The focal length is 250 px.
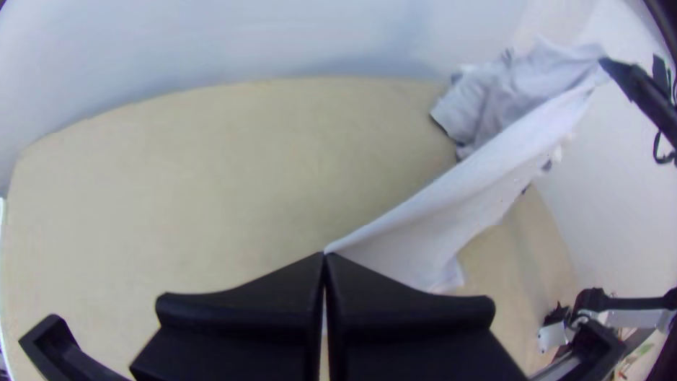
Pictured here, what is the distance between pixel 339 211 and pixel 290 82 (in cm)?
28.3

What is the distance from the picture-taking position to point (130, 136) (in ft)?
0.929

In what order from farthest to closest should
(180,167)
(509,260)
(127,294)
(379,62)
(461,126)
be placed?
(379,62) → (461,126) → (509,260) → (180,167) → (127,294)

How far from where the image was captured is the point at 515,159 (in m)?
0.147

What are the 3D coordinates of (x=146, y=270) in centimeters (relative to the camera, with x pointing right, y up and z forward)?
(-21.3, -9.0, 20.6)

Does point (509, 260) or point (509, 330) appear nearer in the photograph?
point (509, 330)

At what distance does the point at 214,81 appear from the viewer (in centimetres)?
40.3

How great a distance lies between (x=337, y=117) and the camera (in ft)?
1.385

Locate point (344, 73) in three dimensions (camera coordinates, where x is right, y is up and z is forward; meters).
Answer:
(0.018, 0.279, 0.550)

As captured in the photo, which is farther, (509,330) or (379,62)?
(379,62)

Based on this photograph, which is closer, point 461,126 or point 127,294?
point 127,294

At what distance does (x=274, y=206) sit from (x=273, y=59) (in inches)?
12.25

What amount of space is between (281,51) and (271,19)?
0.076 m

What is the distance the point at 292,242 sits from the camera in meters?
0.281

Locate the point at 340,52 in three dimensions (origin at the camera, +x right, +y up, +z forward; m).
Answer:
(0.008, 0.305, 0.490)

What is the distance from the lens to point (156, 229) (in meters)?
0.235

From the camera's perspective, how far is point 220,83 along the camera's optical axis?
41.2 centimetres

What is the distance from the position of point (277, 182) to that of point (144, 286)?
0.215 metres

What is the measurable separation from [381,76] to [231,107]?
413 millimetres

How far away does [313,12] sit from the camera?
378 millimetres

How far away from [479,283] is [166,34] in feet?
2.094

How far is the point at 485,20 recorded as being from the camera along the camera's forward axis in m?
0.545

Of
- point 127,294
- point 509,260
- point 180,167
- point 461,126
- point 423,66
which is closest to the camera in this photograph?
point 127,294
